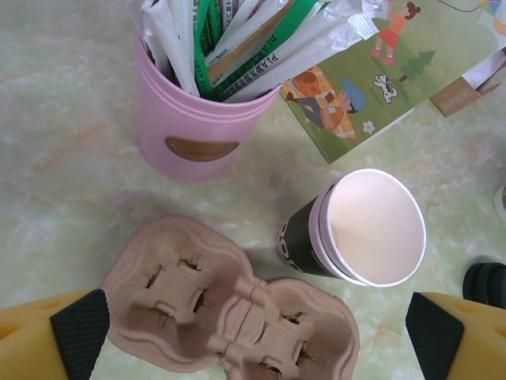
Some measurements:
<question>Which side of the fingers is the unlidded paper cup near [359, 233] on, and how far over? Use inches. Leave out the unit. Use signs: + is left.</question>
<answer>-4</answer>
<question>Does the TCP fall short of the unlidded paper cup near [359, 233] after 10 inches along its heading? (Y/N)</question>
<answer>N.</answer>
